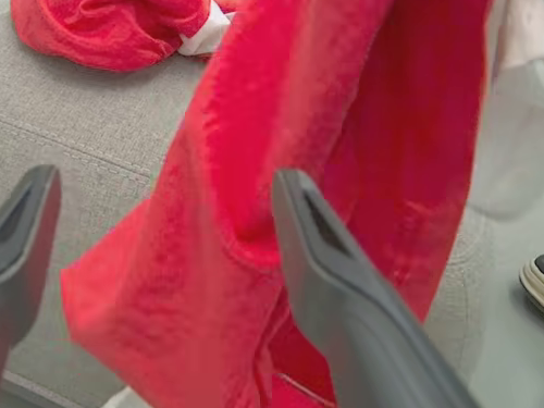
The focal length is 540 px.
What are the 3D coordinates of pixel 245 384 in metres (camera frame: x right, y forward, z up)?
(-0.011, 0.226, -0.073)

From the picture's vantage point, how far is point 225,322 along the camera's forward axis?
202 mm

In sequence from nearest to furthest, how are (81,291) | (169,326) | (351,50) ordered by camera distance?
(351,50) → (169,326) → (81,291)

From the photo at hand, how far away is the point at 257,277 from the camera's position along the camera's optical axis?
0.614 feet

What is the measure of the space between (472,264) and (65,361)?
0.276 metres

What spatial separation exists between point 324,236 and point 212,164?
0.300 feet

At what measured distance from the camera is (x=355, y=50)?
0.487ft

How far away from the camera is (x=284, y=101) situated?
169mm

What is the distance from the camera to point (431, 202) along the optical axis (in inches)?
7.57

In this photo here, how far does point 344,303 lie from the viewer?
8.1cm

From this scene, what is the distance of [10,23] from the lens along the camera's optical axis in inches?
14.42

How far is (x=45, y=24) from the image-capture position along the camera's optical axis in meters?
0.315

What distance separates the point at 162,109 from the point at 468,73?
0.214m

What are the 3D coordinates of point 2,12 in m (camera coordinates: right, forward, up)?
(-0.209, 0.375, 0.151)

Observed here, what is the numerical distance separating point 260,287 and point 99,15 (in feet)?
0.716

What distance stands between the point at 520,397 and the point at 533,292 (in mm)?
185

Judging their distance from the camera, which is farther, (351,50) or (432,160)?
(432,160)

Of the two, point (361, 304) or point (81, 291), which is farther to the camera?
point (81, 291)

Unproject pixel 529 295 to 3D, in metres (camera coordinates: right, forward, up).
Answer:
(0.363, 0.867, -0.128)

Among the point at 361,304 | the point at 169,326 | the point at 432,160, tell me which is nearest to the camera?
the point at 361,304

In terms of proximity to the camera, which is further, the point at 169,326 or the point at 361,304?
the point at 169,326

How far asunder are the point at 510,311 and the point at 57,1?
76.6 centimetres

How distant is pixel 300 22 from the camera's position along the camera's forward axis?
0.161 m
